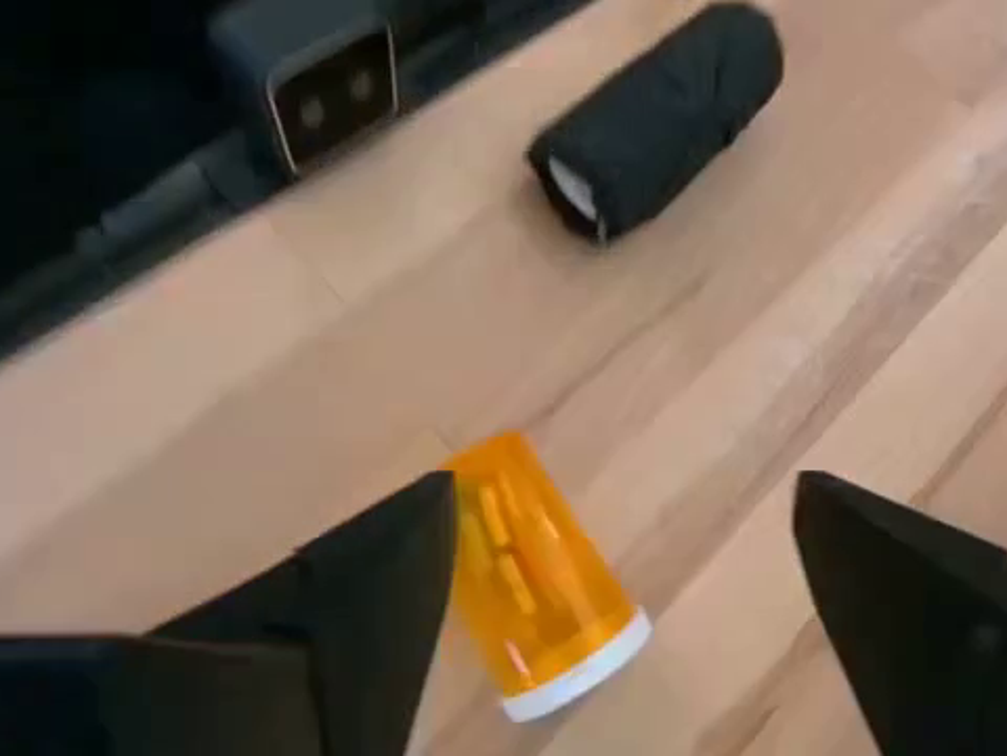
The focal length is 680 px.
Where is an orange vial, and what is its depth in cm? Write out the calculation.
Pixel: (538, 563)
Edge pixels: (460, 614), (584, 531)
Size in pixels = √((584 - 460)² + (614 - 531)²) = 149 px
Physical size ≈ 3.9 cm
Distance = focal length × physical size / size in pixels = 680 × 3.9 / 149 = 17.8 cm
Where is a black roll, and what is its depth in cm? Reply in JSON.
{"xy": [659, 116], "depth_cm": 23.2}
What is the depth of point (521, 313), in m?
0.234
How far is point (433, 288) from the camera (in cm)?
23.0
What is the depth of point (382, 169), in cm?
23.8
